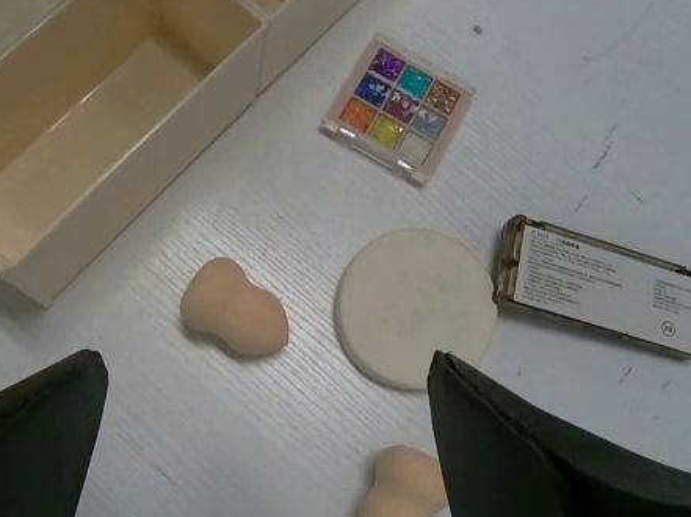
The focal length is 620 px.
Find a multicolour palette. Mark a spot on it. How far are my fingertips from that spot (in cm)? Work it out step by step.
Where the fingertips would meet: pixel (265, 367), depth: about 14.9 cm
Multicolour palette: pixel (397, 110), depth: about 36.3 cm
Ahead = object depth - fingertip depth = 36.3 - 14.9 = 21.4 cm
Right of the fingertips: about 6.9 cm
Down from the fingertips: about -12.8 cm
Distance = sqrt(ahead^2 + right^2 + down^2) = sqrt(21.4^2 + 6.9^2 + (-12.8)^2) = 25.9 cm
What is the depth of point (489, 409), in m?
0.107
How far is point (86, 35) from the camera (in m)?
0.305
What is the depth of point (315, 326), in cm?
33.3
